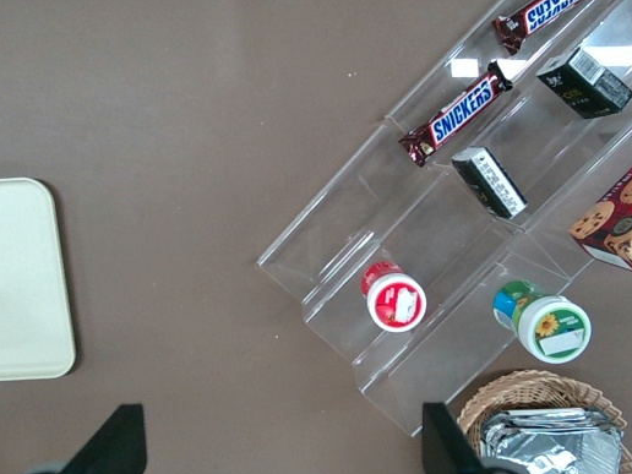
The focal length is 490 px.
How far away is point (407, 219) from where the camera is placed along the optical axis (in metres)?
0.595

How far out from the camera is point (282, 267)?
612mm

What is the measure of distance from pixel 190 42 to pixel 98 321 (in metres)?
0.368

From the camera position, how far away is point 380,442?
25.52 inches

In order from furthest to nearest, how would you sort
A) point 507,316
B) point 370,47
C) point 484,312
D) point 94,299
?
point 94,299 → point 370,47 → point 484,312 → point 507,316

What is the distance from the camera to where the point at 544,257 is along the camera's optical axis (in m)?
0.554

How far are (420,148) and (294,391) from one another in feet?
1.157

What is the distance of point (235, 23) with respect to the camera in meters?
0.572

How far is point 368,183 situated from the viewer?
592mm

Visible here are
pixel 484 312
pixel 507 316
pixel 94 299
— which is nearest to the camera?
pixel 507 316

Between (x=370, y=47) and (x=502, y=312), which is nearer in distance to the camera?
(x=502, y=312)

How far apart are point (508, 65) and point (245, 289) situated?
412 mm

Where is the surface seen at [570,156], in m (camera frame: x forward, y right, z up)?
(0.575, 0.299, 0.095)

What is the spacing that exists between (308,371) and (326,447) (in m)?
0.110

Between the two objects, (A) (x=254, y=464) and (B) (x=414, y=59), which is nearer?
(B) (x=414, y=59)

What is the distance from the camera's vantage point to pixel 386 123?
22.75 inches

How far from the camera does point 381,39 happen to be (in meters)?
0.571

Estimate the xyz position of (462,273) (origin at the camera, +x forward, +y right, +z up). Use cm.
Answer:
(60.4, 18.2, -4.6)

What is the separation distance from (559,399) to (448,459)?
579 mm

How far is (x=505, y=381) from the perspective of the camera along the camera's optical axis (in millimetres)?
606

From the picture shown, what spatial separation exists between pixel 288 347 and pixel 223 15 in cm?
41.2

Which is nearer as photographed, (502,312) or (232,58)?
(502,312)

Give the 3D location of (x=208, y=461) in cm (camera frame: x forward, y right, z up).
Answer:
(65.6, -14.4, -30.2)
